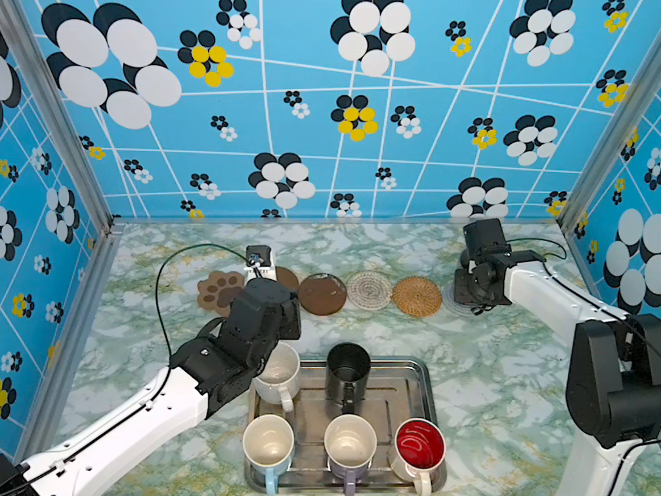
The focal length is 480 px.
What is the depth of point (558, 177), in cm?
115.8
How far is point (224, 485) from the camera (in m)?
0.833
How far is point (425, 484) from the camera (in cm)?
77.6
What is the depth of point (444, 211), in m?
1.250
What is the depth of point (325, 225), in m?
1.229
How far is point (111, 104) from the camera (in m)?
1.021
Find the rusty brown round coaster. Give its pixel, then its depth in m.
(322, 293), 1.089 m
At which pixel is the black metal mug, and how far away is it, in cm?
(348, 364), 91.8 cm
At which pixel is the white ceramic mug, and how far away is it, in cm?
(282, 373), 95.0 cm
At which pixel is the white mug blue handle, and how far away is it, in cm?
(268, 441), 86.1 cm
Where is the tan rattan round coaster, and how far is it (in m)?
(416, 296), 1.080 m
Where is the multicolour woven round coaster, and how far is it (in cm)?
(367, 291), 108.5 cm
